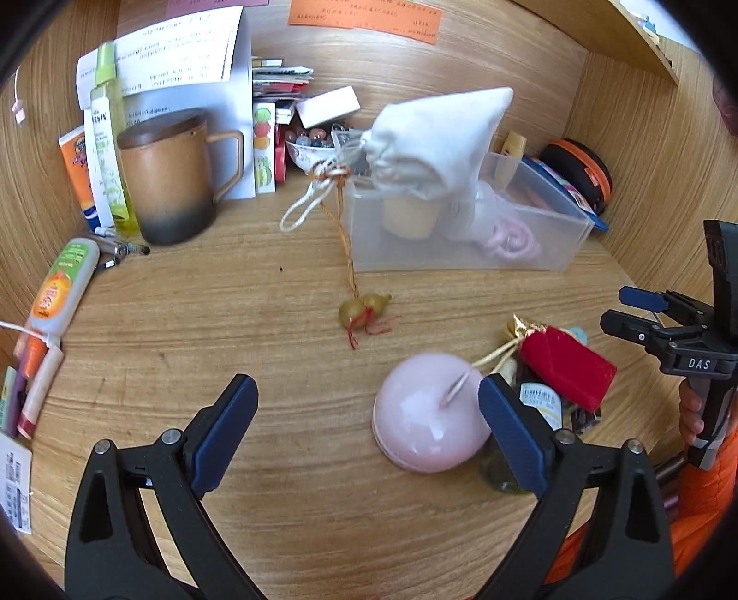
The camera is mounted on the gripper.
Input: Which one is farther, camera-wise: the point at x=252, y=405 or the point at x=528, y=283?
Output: point at x=528, y=283
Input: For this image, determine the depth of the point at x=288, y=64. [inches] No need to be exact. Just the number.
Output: 11
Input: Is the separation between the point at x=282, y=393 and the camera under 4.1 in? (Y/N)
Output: N
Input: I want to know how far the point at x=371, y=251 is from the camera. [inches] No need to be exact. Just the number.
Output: 8
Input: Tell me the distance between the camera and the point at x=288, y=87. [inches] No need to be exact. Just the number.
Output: 9
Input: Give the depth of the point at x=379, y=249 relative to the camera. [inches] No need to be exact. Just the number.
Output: 8
